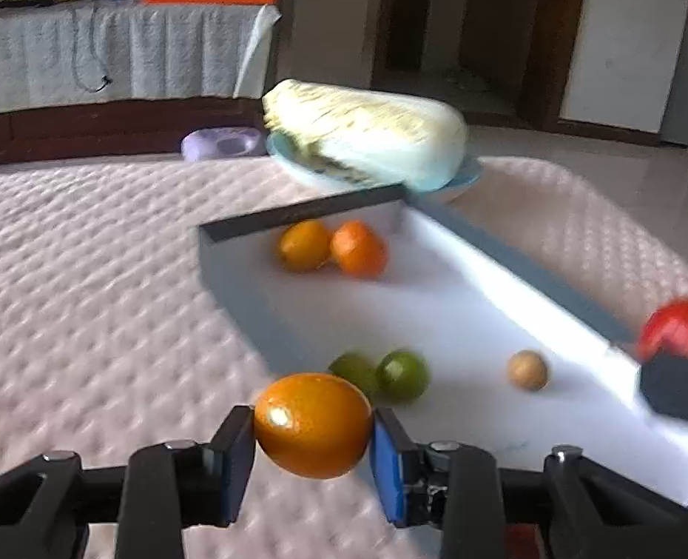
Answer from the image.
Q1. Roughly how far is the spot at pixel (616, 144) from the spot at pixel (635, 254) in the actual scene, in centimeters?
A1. 267.4

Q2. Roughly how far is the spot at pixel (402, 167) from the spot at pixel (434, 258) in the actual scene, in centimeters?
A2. 10.6

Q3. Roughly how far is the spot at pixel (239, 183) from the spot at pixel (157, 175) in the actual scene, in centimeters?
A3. 7.9

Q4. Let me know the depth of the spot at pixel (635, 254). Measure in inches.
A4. 18.5

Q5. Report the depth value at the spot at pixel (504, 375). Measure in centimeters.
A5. 30.9

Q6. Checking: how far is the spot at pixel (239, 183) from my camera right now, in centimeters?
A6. 48.8

